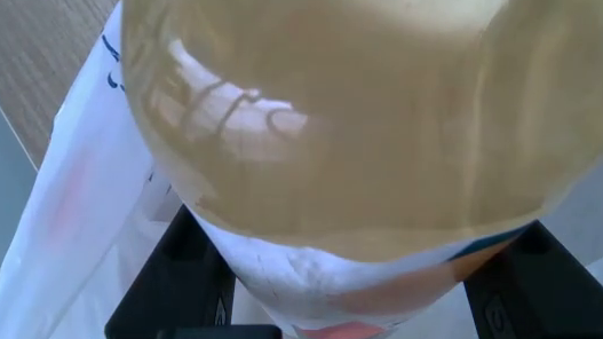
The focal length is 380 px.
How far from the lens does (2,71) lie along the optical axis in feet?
0.71

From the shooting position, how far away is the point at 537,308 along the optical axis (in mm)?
67

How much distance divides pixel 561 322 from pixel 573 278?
1.1cm

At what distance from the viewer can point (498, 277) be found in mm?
79

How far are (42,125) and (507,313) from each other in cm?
23.0

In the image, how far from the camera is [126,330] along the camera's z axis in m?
0.07

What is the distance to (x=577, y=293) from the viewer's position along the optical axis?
0.07 m

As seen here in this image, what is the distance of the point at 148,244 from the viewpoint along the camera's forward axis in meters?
0.17

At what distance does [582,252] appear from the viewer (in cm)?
15.4

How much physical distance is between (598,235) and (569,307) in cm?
11.5

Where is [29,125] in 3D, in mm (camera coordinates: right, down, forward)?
(-148, -24, 204)

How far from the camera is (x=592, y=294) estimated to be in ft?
0.23

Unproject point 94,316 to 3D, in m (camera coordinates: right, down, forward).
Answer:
(-0.090, 0.064, 0.164)

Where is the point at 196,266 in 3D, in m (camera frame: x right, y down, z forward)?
(-0.022, 0.021, 0.080)

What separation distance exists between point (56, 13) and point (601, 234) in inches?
12.47

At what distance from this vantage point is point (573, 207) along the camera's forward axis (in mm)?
166
